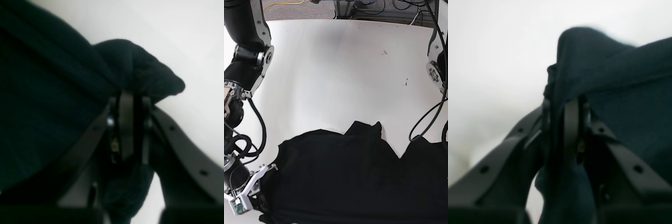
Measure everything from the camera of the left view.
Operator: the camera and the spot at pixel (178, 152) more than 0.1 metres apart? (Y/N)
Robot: N.
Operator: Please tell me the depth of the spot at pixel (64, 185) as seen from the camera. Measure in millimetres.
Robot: 55 millimetres.
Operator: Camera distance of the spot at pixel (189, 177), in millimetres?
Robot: 54 millimetres.
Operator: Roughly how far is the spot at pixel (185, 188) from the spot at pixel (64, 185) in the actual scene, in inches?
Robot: 1.6 inches.
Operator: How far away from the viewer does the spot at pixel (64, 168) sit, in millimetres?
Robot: 63 millimetres.
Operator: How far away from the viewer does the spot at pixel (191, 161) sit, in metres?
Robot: 0.059 metres.
